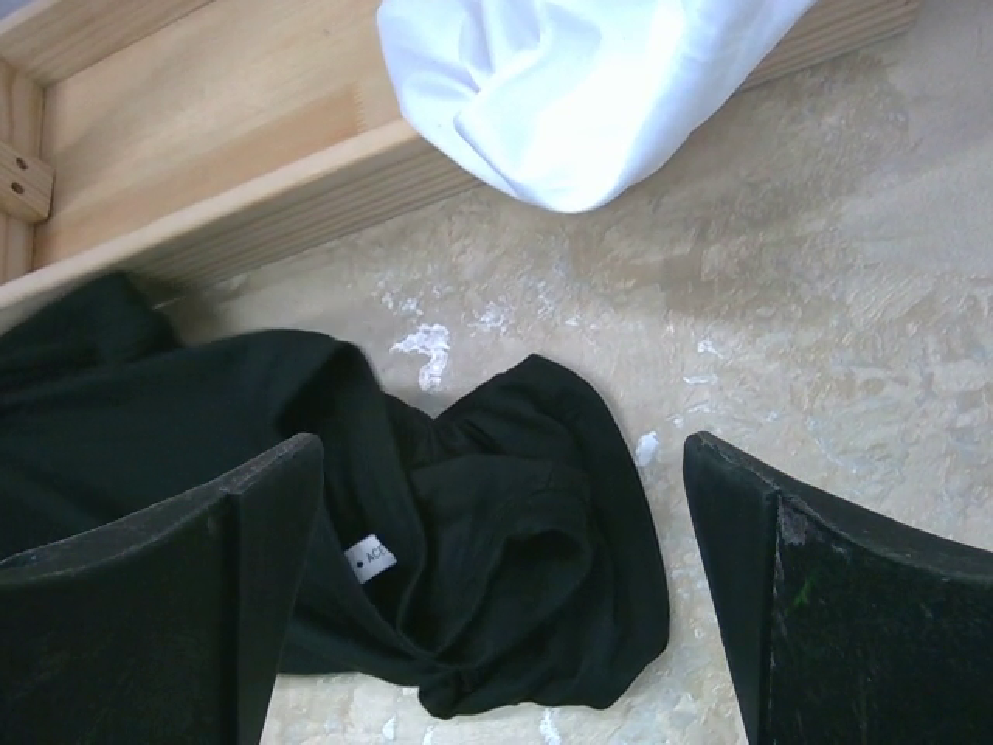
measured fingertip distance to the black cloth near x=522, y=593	11.4 centimetres
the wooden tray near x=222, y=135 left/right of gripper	left
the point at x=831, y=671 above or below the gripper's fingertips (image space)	below
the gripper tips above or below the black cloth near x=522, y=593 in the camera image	above
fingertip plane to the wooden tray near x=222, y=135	29.5 centimetres
